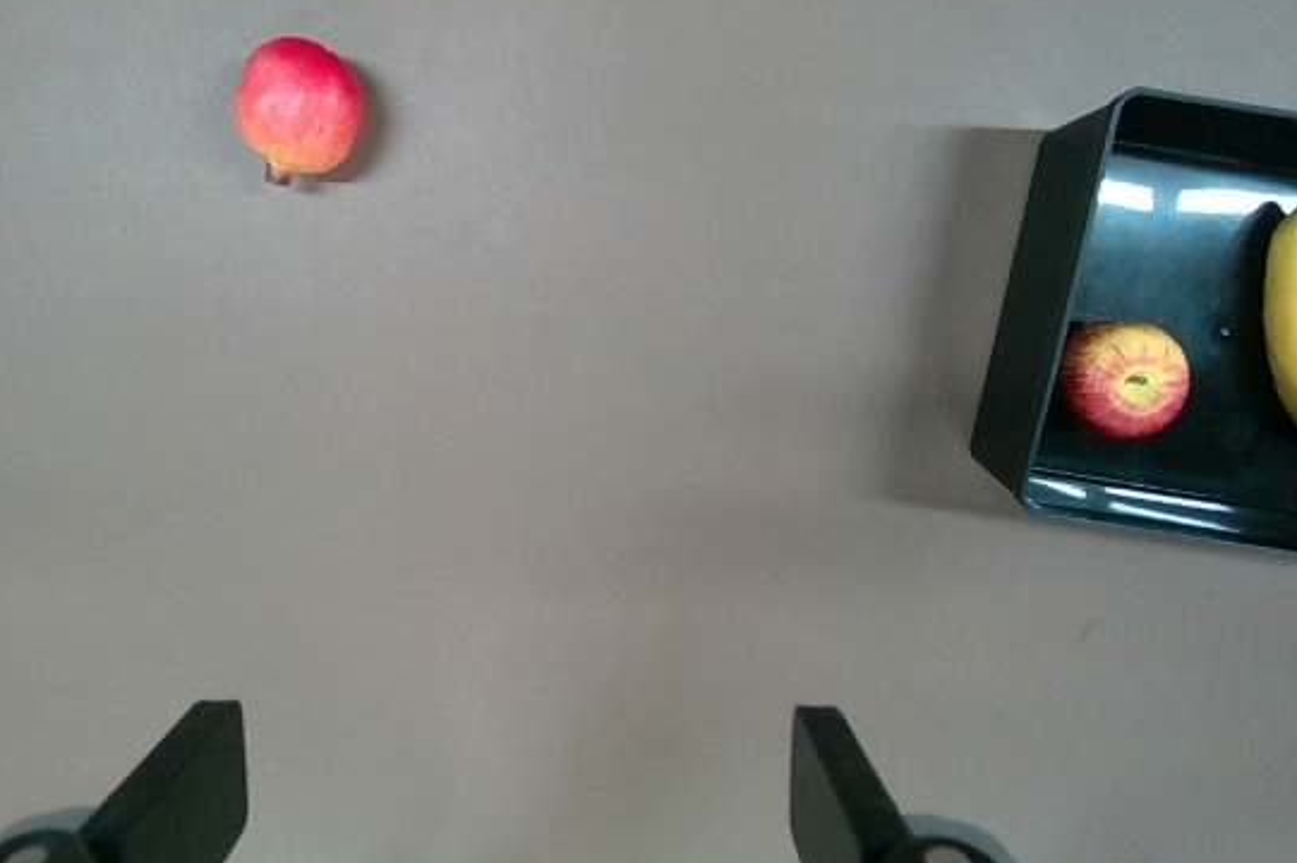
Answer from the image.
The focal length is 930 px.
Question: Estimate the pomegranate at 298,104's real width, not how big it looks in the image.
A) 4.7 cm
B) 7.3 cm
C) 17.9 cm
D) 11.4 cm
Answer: B

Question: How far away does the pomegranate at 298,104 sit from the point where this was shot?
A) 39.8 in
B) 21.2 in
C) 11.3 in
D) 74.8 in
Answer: B

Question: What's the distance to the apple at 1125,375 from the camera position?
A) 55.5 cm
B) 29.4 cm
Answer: A

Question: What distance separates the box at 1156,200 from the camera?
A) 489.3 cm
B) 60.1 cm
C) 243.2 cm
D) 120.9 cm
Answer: B

